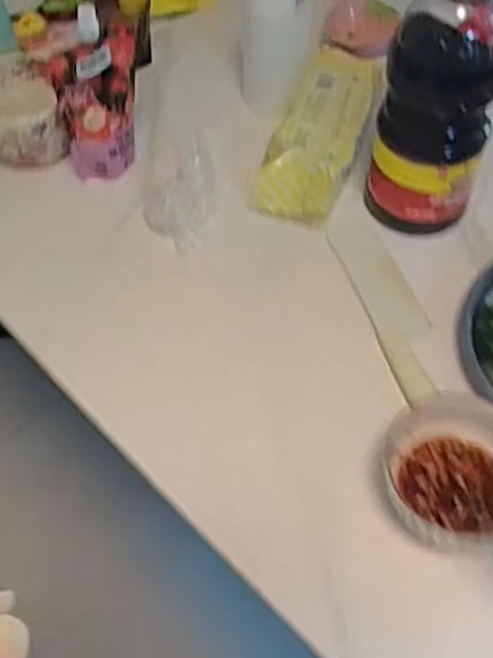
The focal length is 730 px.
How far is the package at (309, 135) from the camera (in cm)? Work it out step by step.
Edge pixels: (347, 52), (283, 219)
Real size ~ 19.8 cm
Apparent size = sqrt((347 - 283)**2 + (219 - 52)**2) = 179 px
Distance from the camera = focal length * real size / apparent size = 730 * 19.8 / 179 = 80.7 cm
